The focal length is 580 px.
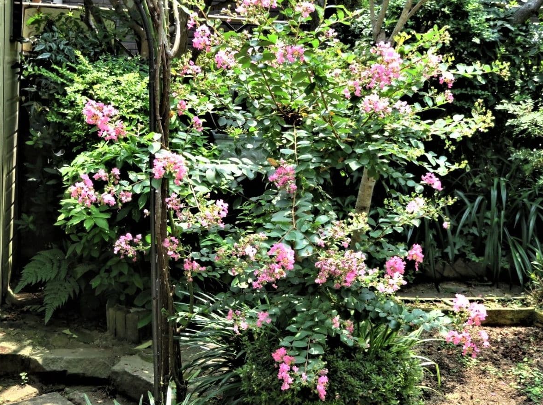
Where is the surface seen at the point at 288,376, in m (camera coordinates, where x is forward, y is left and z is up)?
(2.30, -0.07, -0.70)

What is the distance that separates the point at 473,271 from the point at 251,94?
2.87 meters

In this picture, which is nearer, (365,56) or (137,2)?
(137,2)

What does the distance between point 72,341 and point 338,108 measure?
7.81ft

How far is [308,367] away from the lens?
2314 mm

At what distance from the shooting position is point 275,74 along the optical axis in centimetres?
269

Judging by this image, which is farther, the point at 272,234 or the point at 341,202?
the point at 341,202

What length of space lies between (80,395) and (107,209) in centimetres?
112

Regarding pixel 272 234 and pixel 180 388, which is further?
pixel 180 388

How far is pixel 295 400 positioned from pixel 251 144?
1372 millimetres

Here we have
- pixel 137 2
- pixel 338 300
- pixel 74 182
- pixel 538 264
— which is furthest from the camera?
pixel 538 264

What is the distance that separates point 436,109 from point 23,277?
3463mm

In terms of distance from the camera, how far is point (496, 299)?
4.33m

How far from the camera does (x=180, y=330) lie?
3.12m

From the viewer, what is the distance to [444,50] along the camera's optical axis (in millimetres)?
4794

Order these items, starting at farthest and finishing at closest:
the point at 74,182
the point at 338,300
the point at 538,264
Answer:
the point at 538,264 > the point at 74,182 > the point at 338,300

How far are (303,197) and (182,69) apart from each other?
0.96m

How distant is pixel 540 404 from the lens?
3.17 metres

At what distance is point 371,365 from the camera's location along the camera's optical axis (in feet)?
9.02

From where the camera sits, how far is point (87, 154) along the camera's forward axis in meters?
3.56

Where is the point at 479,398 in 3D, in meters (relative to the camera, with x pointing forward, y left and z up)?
(3.23, -1.17, -1.10)

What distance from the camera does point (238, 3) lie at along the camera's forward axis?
9.07 ft

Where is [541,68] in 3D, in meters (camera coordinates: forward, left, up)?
(4.76, -2.23, 1.11)
